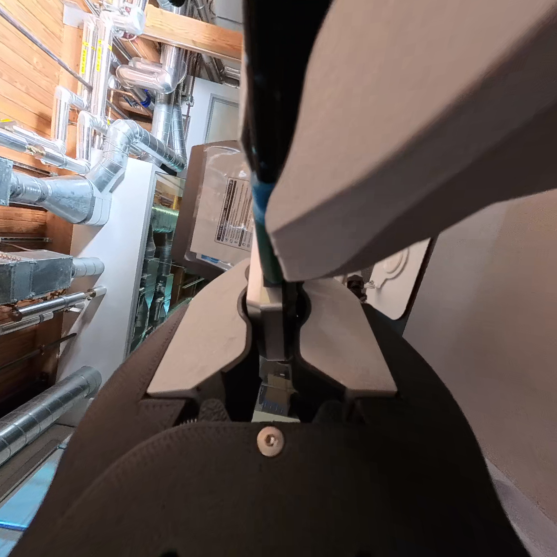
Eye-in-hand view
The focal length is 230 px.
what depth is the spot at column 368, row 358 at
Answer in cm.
7.2cm.
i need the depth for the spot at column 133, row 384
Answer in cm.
The camera is 6.5cm from the spot at column 133, row 384.
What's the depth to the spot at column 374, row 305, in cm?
Roughly 52.3cm.
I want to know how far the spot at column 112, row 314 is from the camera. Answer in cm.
I'd estimate 276.4cm.
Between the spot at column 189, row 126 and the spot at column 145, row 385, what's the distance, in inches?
Best guess: 179.0in.
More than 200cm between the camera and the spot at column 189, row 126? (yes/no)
Yes
